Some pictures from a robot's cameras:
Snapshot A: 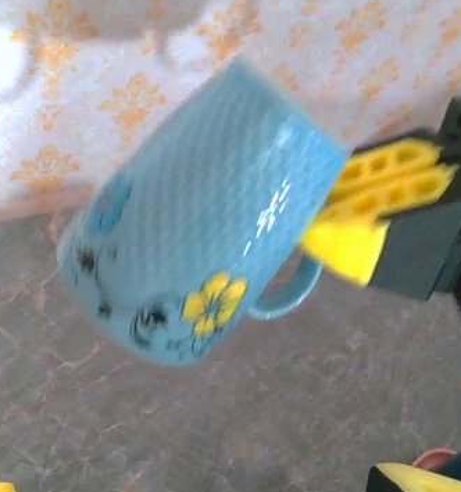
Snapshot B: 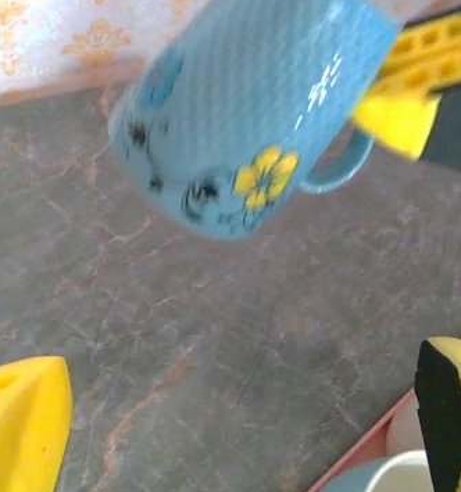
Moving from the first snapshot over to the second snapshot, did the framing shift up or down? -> Down.
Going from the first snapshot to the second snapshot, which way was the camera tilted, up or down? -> Down.
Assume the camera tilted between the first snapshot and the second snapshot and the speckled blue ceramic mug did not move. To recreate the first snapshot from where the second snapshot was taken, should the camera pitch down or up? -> Up.
